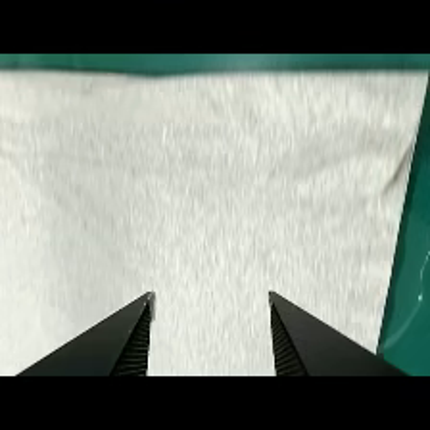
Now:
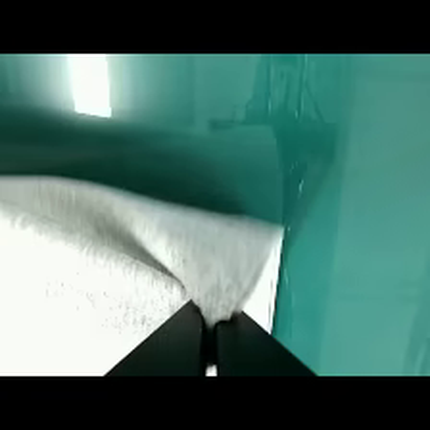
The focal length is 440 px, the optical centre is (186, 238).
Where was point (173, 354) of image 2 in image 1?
on the gripper
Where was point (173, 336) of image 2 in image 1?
on the gripper
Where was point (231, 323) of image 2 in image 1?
on the gripper
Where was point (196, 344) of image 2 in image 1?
on the gripper
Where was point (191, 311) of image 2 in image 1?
on the gripper
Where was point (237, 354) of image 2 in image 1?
on the gripper
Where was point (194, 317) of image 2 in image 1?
on the gripper
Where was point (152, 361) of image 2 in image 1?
on the gripper
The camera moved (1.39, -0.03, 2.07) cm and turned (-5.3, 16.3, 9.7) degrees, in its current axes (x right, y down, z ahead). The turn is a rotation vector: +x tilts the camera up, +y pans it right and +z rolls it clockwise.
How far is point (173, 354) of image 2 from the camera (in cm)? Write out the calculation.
Same point in image 1: it moves with the camera, so can't triangulate
Estimated depth: about 11.5 cm
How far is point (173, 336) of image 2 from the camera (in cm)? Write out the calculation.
Same point in image 1: it moves with the camera, so can't triangulate
Estimated depth: about 12.6 cm
